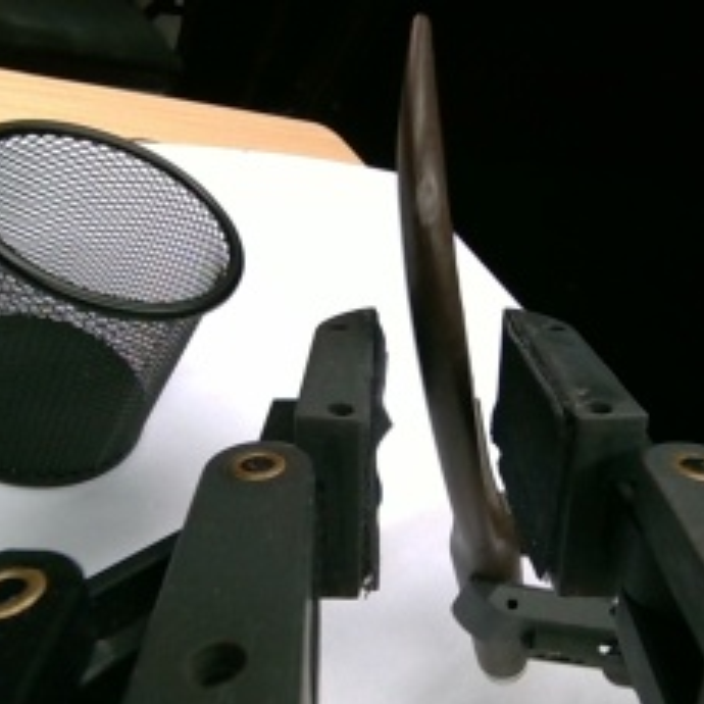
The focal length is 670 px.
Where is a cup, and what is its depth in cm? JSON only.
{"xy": [90, 267], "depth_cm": 25.3}
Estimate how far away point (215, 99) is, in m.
1.465
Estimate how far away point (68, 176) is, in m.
0.235
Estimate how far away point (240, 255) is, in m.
0.233
